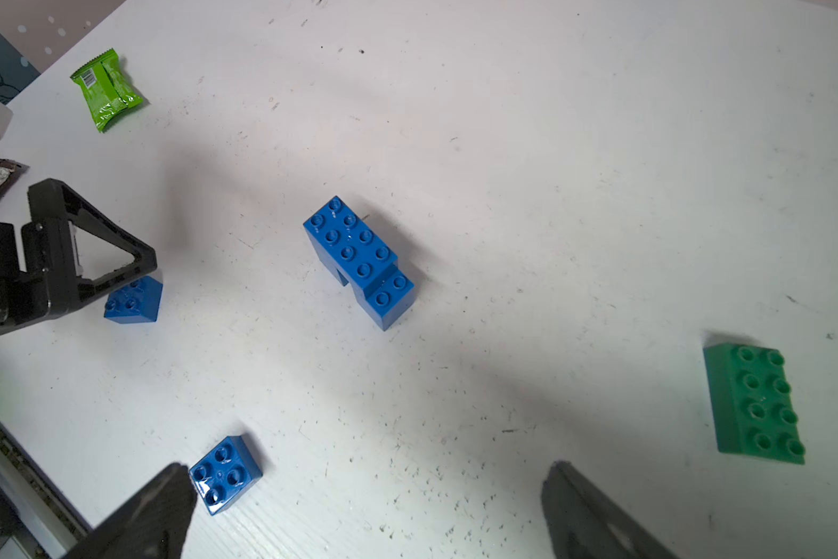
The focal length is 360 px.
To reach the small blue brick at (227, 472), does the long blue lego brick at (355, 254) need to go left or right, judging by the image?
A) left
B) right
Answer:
A)
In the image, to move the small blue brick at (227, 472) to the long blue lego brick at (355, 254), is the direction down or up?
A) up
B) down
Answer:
A)
